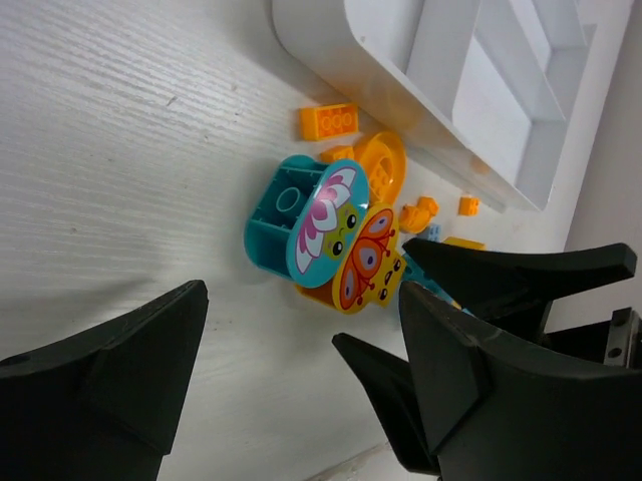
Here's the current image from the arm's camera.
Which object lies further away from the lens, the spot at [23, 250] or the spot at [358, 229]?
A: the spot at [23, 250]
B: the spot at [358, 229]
B
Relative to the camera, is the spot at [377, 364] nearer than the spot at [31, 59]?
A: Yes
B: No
B
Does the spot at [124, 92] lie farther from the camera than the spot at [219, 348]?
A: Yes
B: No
B
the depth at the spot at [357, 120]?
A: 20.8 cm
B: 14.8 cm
A
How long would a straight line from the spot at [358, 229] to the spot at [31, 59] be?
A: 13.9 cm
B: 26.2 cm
A
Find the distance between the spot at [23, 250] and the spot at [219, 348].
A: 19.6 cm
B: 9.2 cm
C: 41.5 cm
B
